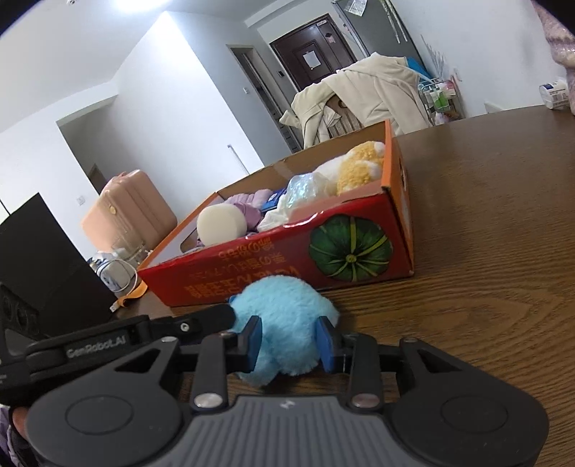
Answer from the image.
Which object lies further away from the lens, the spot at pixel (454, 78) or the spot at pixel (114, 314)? The spot at pixel (454, 78) is deeper.
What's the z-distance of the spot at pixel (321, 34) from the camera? Approximately 313 centimetres.
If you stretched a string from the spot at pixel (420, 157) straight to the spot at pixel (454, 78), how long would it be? approx 155 centimetres
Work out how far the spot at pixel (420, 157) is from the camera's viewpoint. 33 centimetres from the camera.
